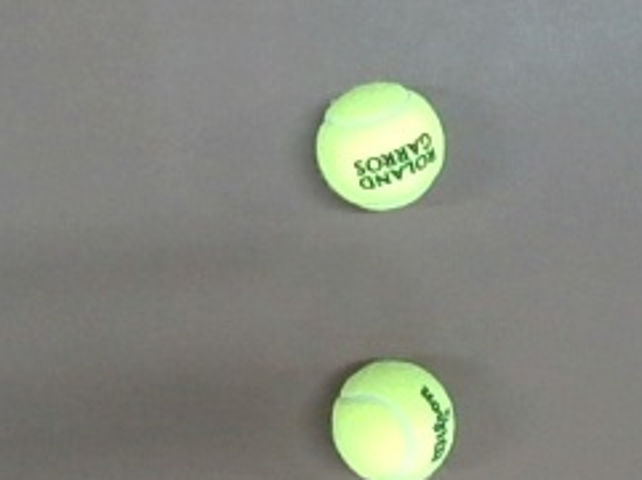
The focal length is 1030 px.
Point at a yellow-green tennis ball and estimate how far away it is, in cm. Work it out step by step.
Pixel: (382, 134)
Opposite edges: (318, 146), (443, 146)
Size in the image = 443 − 318 = 125 px
True size ≈ 6.5 cm
Distance = focal length × true size ÷ size in the image = 1030 × 6.5 ÷ 125 = 53.6 cm
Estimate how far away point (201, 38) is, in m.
0.580
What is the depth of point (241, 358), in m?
0.601
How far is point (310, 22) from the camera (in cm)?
57.7
